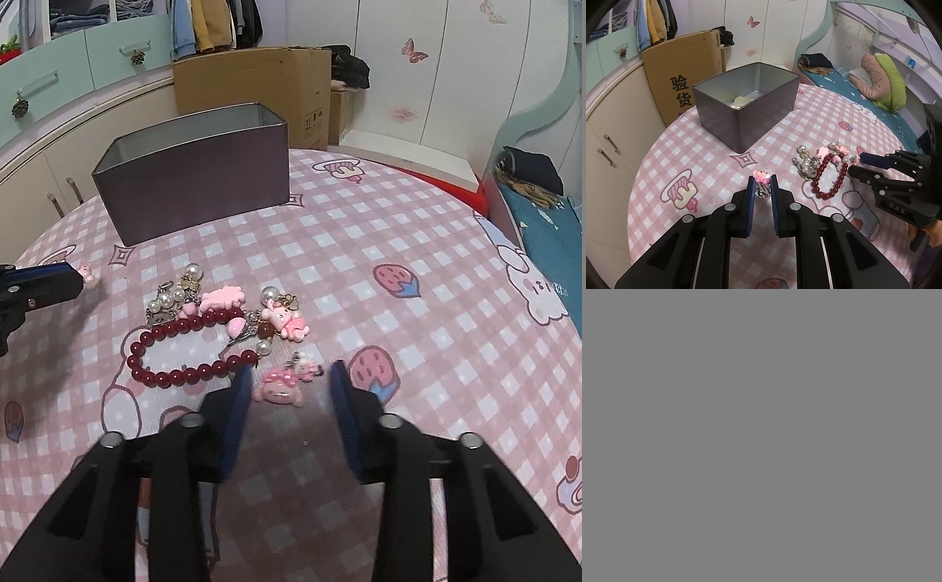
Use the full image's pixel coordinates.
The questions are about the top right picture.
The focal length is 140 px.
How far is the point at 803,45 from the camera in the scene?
1.143 metres

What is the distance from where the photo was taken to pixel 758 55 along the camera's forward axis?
1211 mm

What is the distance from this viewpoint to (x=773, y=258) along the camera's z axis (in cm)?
10.1

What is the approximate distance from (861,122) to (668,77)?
2.956 feet

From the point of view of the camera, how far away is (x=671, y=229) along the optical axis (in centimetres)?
5.3

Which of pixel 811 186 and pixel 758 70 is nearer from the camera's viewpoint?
pixel 811 186

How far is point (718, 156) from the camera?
0.171 m

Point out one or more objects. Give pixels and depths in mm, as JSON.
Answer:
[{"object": "pink charm", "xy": [762, 177], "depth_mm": 129}]

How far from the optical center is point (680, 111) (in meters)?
0.792

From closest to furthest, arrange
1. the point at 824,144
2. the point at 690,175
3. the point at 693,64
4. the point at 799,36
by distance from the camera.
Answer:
1. the point at 690,175
2. the point at 824,144
3. the point at 693,64
4. the point at 799,36

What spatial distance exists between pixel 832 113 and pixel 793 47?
4.575 ft

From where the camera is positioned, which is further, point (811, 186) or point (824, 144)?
point (824, 144)

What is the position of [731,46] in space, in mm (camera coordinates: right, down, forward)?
(-304, -1013, 1075)

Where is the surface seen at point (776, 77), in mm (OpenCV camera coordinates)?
(27, -128, 228)

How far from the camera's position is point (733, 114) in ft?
0.418

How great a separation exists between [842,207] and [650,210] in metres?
0.234

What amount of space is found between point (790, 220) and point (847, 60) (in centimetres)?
206.5

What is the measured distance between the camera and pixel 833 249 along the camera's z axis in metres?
0.049
